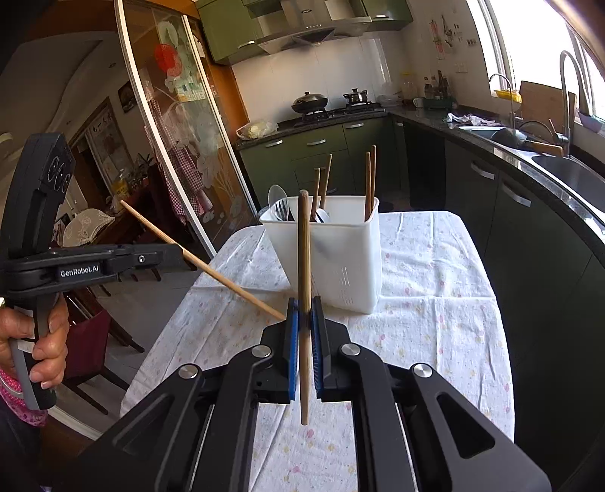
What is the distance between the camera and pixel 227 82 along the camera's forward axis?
5.642 ft

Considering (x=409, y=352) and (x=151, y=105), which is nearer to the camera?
(x=409, y=352)

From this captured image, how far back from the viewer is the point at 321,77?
1.781 m

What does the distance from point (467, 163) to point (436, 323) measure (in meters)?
0.717

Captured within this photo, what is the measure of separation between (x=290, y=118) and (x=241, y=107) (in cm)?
51.2

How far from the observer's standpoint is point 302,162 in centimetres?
182.5

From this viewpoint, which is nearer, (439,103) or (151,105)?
(151,105)

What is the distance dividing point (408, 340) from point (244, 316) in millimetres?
266

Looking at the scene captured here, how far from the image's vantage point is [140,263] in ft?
0.472

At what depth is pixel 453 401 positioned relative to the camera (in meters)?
0.046

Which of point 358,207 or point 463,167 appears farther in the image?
point 463,167

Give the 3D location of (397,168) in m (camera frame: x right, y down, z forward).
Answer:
(0.816, -0.691, 1.768)

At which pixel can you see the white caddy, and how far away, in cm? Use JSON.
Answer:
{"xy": [333, 249], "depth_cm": 26.4}

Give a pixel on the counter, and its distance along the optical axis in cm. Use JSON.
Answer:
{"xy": [466, 131], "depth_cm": 69.0}

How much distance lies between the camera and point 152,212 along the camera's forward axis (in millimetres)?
1903

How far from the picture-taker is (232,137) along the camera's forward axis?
176.0cm

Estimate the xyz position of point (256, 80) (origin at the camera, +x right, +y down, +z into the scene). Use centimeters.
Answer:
(-43.2, -167.4, 183.7)

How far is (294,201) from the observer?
0.322m

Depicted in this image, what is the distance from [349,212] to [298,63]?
225.2 centimetres
